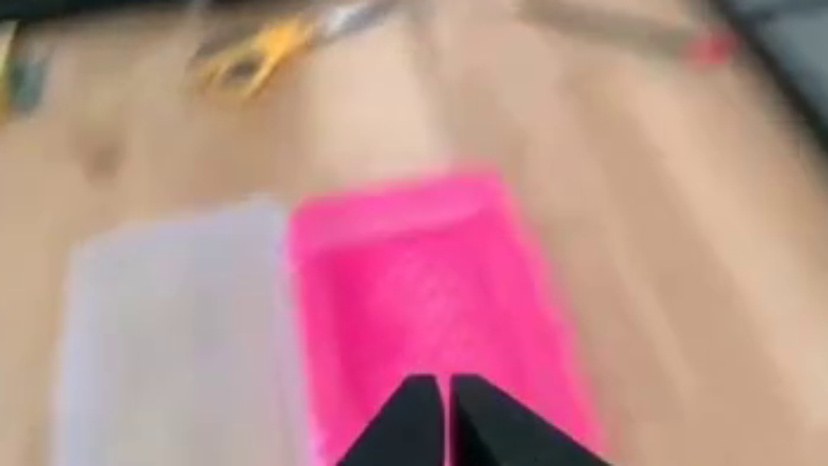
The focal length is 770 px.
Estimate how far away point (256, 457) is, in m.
0.41
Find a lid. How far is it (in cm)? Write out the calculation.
Pixel: (178, 389)
Endpoints: (57, 386), (299, 386)
Apparent size = 299 - 57 = 242 px
True size ≈ 13.7 cm
Depth = focal length · true size / apparent size = 770 · 13.7 / 242 = 43.6 cm
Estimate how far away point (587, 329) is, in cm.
45.0
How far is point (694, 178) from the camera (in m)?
0.52
